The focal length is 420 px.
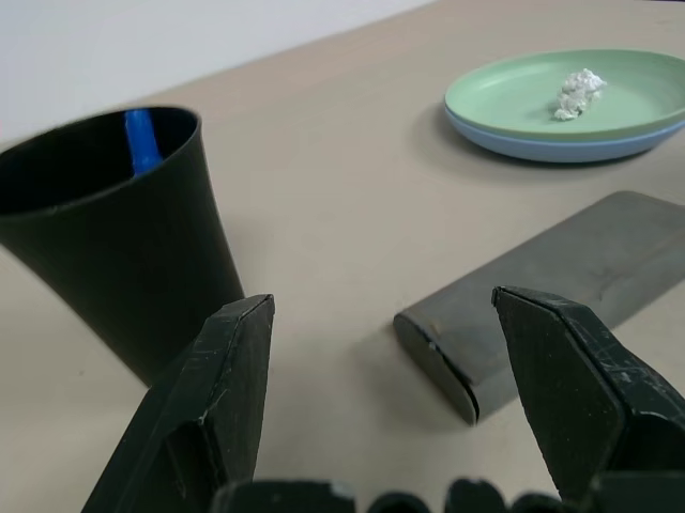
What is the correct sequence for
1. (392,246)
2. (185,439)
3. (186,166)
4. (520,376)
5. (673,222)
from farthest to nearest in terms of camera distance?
(392,246) → (673,222) → (186,166) → (520,376) → (185,439)

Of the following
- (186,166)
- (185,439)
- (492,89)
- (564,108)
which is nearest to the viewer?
(185,439)

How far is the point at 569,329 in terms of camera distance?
0.075 m

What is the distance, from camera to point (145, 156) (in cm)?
16.3

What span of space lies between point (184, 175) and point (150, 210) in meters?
0.017

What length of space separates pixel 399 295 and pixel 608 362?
16.3cm

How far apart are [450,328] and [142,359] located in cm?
12.8

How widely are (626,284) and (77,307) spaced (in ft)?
0.731

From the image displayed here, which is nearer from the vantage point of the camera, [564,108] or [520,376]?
[520,376]

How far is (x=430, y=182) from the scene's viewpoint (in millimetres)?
305

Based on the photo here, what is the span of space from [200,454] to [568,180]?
0.295 m

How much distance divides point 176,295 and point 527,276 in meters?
0.153

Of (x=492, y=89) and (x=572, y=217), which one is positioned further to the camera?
(x=492, y=89)

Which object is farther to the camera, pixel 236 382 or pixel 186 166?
pixel 186 166

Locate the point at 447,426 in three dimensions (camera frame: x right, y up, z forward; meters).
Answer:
(0.043, -0.069, 0.172)

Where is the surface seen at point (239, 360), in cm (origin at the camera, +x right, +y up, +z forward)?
(-1.8, -1.8, 7.3)

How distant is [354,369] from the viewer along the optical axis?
0.654 feet

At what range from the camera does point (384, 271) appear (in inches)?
9.64

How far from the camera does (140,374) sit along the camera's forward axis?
18.7cm

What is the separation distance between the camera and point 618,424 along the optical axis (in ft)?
0.201

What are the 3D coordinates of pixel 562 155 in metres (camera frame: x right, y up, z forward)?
(0.149, 0.070, 0.282)

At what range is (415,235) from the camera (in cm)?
26.4

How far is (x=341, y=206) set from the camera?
0.299 meters
